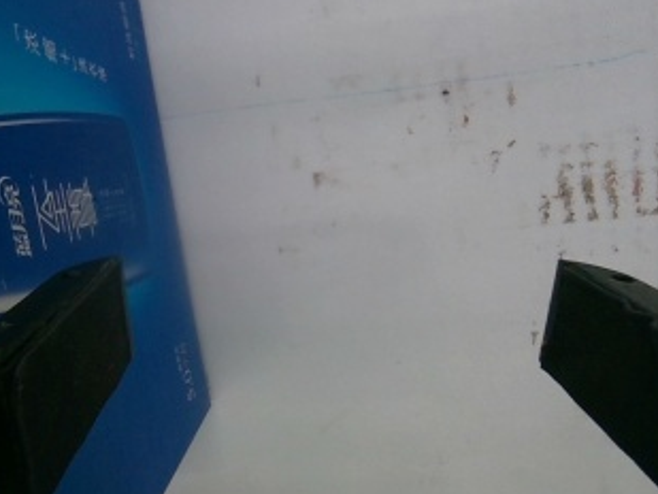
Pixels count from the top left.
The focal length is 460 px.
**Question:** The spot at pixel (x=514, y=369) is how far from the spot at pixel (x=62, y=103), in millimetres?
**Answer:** 251 mm

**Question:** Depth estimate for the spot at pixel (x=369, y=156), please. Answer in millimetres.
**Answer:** 241 mm

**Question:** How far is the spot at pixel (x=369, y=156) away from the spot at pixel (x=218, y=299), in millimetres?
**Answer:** 113 mm

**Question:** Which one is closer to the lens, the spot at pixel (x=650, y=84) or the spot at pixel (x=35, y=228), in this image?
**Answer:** the spot at pixel (x=35, y=228)

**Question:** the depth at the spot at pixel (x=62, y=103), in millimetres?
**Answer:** 142 mm

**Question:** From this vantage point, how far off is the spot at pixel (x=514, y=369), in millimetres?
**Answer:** 263 mm

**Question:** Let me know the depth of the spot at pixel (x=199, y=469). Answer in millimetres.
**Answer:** 274 mm

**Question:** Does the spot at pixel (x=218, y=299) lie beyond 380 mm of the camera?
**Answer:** no

